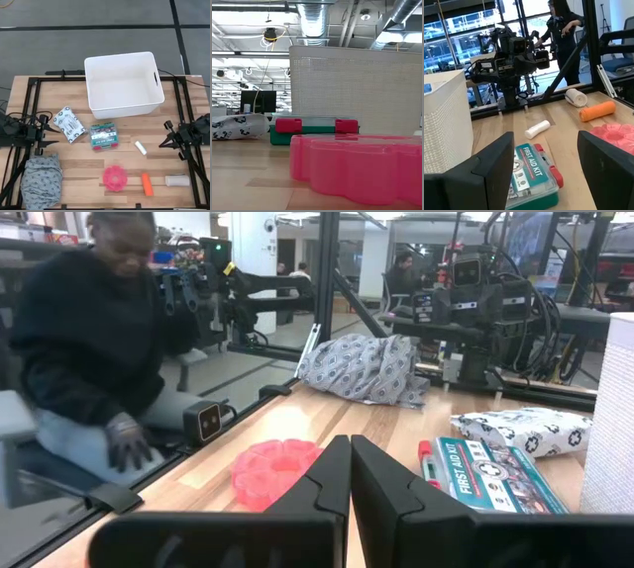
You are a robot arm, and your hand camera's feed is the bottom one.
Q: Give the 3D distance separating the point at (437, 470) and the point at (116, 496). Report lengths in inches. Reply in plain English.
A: About 13.5 inches.
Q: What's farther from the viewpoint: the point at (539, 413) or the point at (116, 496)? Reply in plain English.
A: The point at (539, 413) is further.
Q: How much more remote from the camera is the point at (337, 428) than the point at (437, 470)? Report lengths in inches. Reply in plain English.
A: The point at (337, 428) is farther by 6.4 inches.
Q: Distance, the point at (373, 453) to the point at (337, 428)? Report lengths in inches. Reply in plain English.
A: Around 17.0 inches, point to point.
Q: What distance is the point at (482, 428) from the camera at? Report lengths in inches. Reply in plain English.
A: Its depth is about 18.0 inches.
